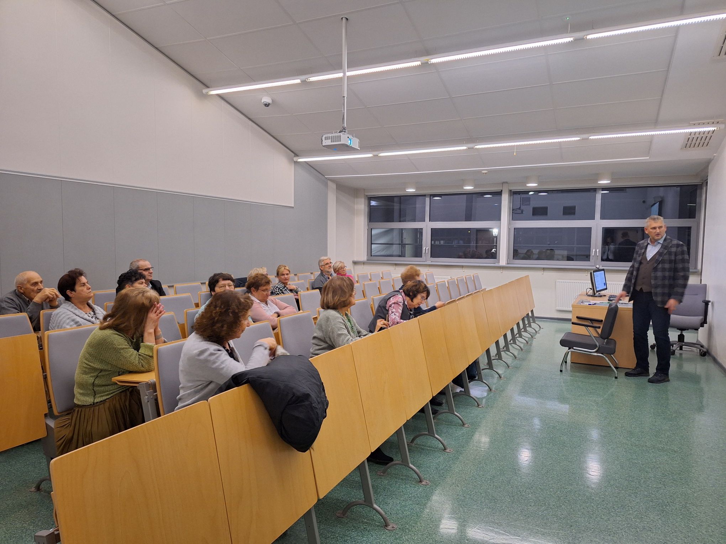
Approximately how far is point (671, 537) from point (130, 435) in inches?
100

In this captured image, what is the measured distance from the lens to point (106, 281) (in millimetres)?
5539

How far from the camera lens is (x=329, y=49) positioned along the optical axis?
17.7 ft

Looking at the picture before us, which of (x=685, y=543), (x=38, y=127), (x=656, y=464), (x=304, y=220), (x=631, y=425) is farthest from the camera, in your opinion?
(x=304, y=220)

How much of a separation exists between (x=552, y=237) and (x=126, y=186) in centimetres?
822

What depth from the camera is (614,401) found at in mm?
4137

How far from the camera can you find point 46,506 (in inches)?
92.7

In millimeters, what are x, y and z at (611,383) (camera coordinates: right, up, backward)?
(2703, -1211, -4711)

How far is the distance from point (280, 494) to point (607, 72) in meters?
5.74

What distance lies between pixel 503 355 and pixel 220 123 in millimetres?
5636

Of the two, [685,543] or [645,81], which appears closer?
[685,543]

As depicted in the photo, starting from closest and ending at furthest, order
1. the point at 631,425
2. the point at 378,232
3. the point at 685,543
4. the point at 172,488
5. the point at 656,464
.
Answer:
the point at 172,488 → the point at 685,543 → the point at 656,464 → the point at 631,425 → the point at 378,232

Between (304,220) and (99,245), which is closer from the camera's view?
(99,245)

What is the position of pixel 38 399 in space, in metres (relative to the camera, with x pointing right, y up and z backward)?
(-1.99, -0.78, -2.65)

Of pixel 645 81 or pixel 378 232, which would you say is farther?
pixel 378 232

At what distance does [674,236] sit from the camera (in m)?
8.58

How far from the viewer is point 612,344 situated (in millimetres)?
4934

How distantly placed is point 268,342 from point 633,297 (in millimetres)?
4573

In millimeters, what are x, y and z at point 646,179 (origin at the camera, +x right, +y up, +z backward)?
(5600, 1838, -8547)

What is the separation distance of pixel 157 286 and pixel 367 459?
3493 millimetres

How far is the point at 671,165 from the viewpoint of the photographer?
25.0 ft

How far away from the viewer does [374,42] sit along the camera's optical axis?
17.0ft

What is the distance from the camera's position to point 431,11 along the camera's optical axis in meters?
4.55
